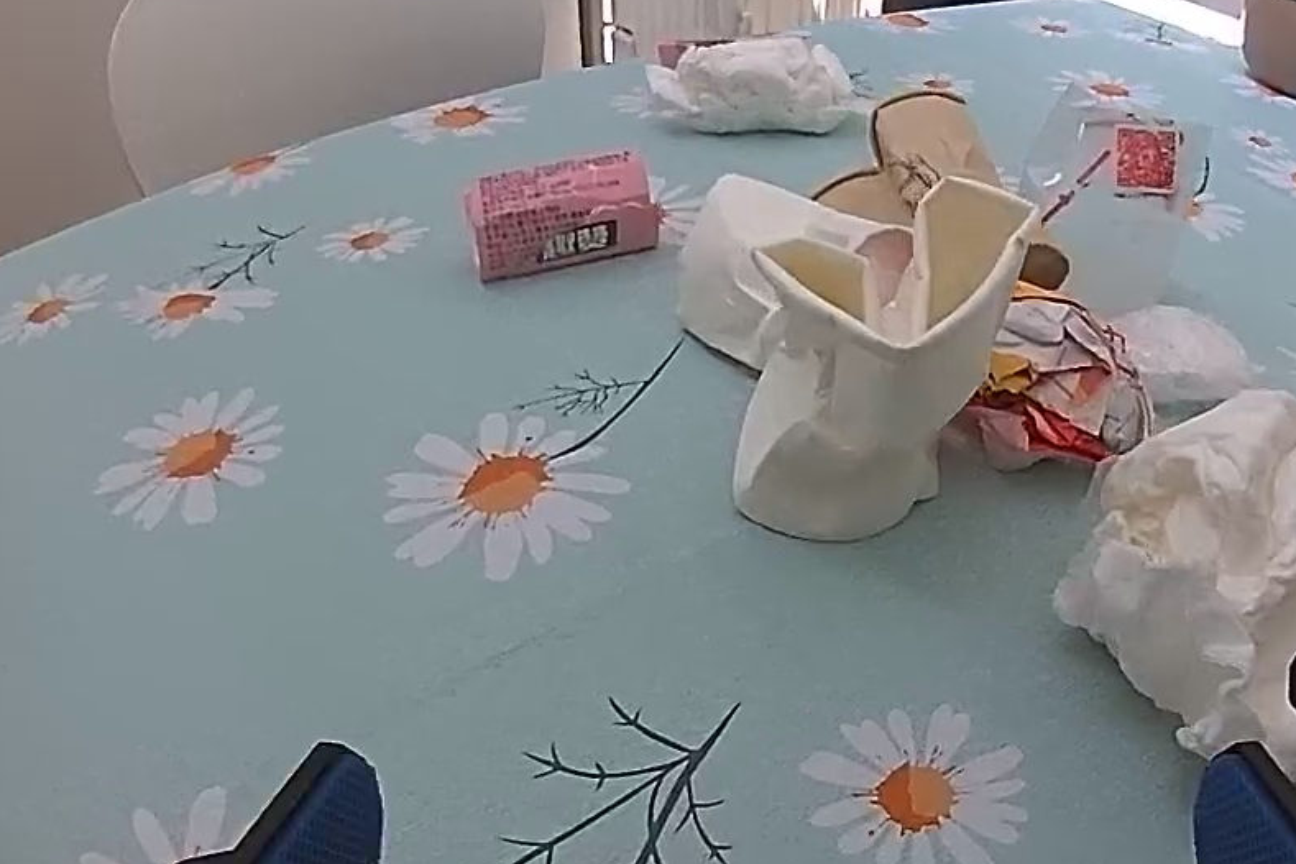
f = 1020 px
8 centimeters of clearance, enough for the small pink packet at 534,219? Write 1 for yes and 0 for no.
1
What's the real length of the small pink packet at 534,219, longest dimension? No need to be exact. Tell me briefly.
About 6 centimeters.
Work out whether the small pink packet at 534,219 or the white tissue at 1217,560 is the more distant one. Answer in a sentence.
The farther one is the small pink packet.
